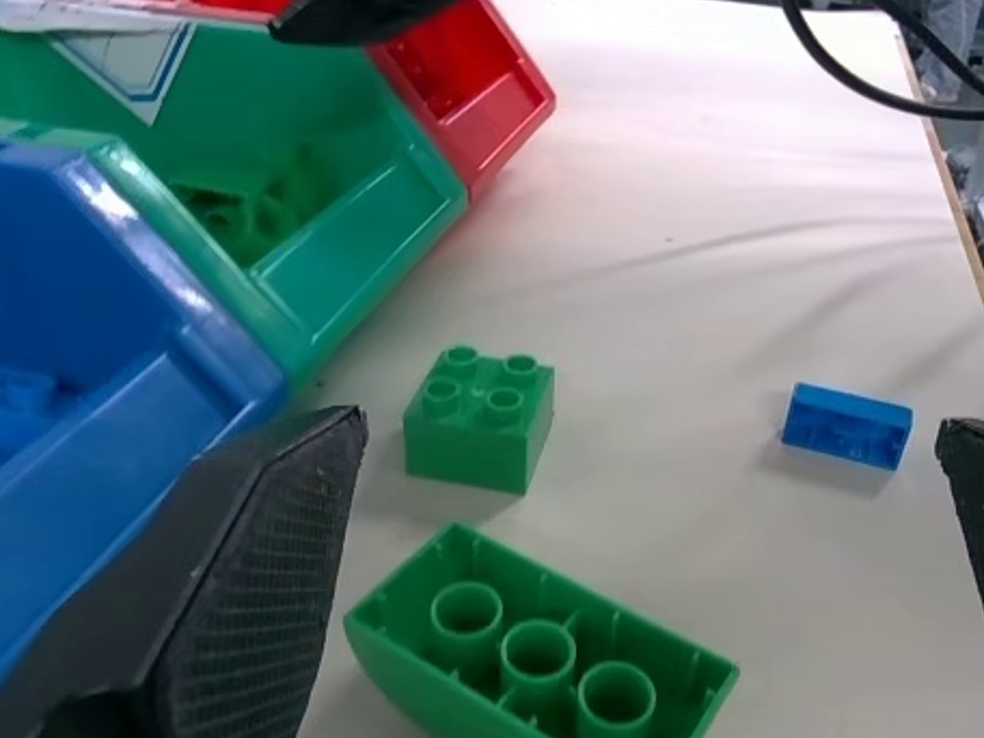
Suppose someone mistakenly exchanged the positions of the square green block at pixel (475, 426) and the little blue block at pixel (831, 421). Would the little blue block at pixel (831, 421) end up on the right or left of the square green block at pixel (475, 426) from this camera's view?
Left.
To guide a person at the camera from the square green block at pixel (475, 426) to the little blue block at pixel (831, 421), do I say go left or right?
Right.
